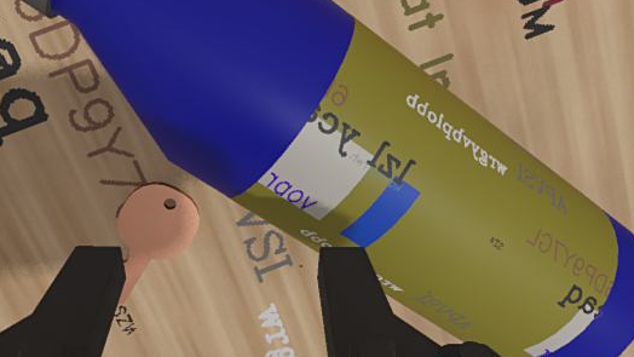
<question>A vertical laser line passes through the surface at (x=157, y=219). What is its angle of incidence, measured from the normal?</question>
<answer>~0°</answer>
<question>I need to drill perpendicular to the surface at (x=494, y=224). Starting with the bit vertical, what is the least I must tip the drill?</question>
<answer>~11°</answer>
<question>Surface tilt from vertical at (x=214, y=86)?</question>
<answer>~65°</answer>
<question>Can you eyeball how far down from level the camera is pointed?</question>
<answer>~69°</answer>
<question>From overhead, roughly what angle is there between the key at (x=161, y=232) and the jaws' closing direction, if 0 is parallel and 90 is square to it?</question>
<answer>~58°</answer>
